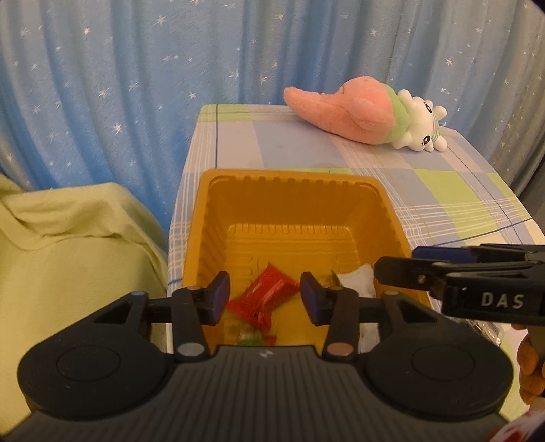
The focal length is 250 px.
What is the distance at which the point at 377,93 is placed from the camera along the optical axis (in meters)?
0.40

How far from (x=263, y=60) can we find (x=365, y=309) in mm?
613

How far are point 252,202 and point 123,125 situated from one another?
530 millimetres

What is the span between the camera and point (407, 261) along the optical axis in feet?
0.49

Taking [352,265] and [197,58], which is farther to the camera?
[197,58]

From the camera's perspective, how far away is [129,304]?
8.3cm

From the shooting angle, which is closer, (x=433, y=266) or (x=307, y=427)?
(x=307, y=427)

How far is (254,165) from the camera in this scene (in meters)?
0.40

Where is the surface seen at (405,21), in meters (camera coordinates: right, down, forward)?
(0.359, -0.500, 0.431)

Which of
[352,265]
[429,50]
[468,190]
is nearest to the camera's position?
[352,265]

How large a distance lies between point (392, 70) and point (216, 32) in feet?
1.55

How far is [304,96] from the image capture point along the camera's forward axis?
1.502 feet

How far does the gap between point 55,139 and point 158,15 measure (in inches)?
20.07

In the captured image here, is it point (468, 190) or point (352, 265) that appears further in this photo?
point (468, 190)

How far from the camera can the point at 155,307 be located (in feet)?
0.29

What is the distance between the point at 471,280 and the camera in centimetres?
9.1

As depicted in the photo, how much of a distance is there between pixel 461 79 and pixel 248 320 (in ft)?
2.96

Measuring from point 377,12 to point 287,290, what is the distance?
2.053ft

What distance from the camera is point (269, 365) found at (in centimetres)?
5.5

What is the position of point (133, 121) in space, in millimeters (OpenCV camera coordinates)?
(-364, -260, 599)

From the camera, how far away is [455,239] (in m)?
0.32

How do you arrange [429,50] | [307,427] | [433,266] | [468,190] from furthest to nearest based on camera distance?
[429,50] → [468,190] → [433,266] → [307,427]

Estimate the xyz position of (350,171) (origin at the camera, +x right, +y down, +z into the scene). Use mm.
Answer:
(144, -74, 409)
